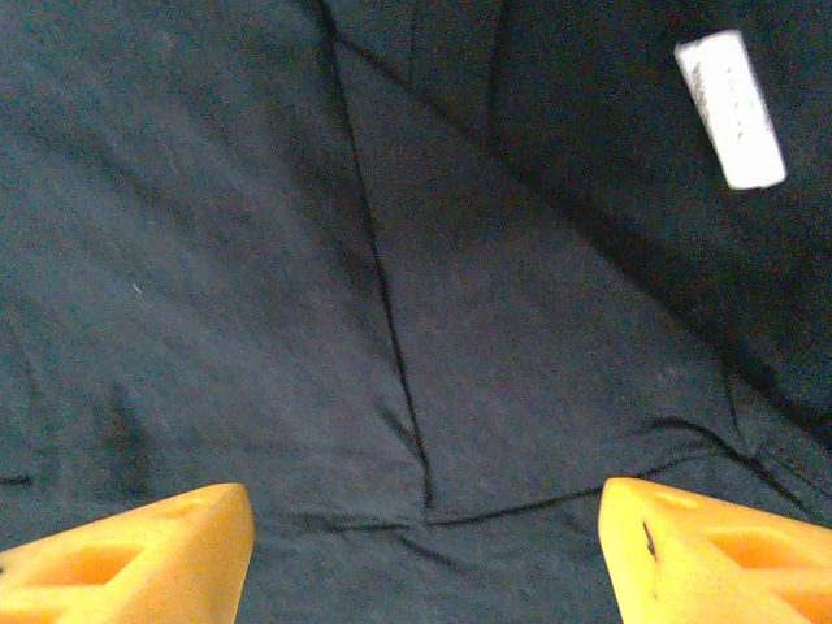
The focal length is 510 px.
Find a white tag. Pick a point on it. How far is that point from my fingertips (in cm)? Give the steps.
Where the fingertips would meet: pixel (426, 504), depth ≈ 9.3 cm
White tag: pixel (731, 111), depth ≈ 10.9 cm
Forward = object depth - fingertip depth = 10.9 - 9.3 = 1.6 cm
Right of the fingertips ≈ 6.6 cm
Down from the fingertips ≈ -7.9 cm
Total distance = sqrt(forward^2 + right^2 + down^2) = sqrt(1.6^2 + 6.6^2 + (-7.9)^2) = 10.4 cm
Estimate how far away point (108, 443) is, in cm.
21.9
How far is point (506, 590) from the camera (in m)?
0.163
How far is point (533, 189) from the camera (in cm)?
13.1
